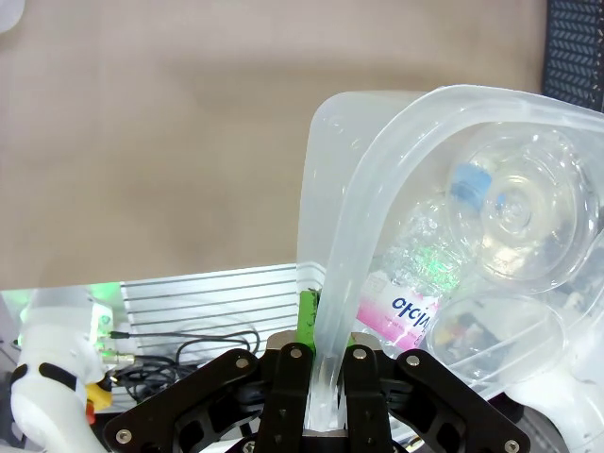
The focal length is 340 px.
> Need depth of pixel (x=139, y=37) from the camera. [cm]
24.8 cm
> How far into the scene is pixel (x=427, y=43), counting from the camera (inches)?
13.6 in
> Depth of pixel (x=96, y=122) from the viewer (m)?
0.271 m
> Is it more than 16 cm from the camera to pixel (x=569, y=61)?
yes
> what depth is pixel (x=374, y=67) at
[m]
0.340 m
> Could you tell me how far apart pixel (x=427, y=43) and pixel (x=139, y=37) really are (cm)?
31.3 cm
